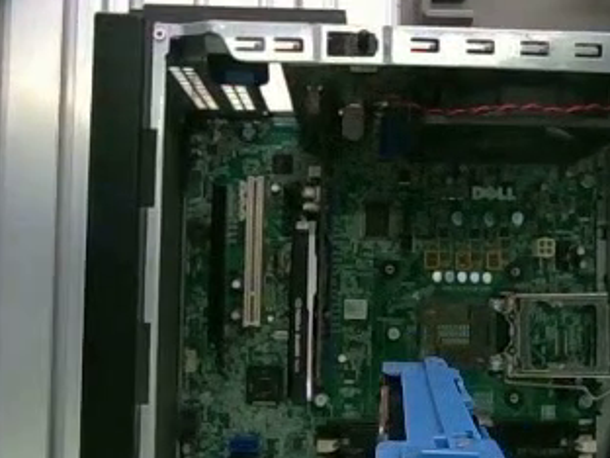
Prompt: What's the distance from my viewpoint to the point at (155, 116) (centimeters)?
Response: 31 cm.

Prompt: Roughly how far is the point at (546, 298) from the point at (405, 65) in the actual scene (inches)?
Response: 8 in.

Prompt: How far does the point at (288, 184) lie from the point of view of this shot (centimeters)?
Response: 46 cm.

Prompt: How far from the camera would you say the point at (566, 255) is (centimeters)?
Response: 45 cm.

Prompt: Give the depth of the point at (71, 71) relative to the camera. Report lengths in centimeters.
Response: 49 cm.

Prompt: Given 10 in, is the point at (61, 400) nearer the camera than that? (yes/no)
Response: No.

